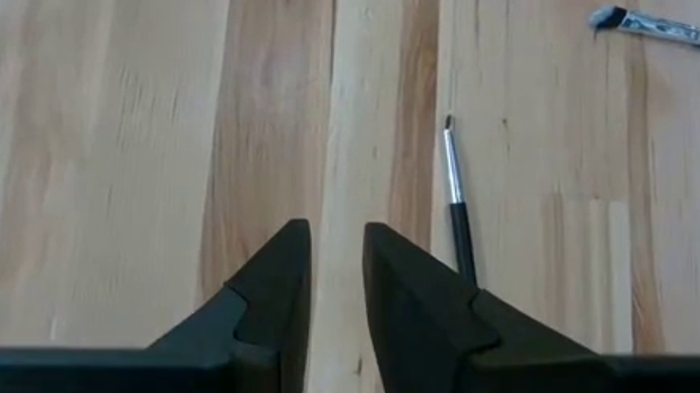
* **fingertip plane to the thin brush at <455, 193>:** 9.1 cm
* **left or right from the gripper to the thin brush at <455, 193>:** right
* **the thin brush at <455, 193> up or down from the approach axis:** down
